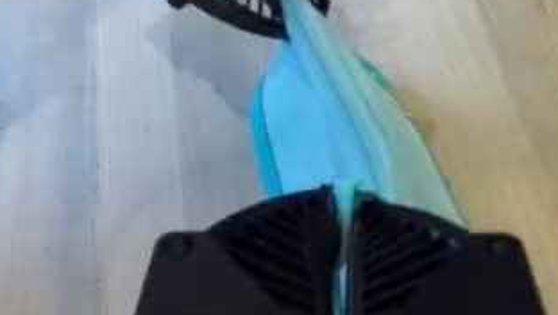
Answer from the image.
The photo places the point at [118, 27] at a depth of 410mm.
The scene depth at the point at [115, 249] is 342mm.
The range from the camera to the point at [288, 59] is 309mm.
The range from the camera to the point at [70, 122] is 383mm.
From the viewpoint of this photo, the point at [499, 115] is 338mm away.
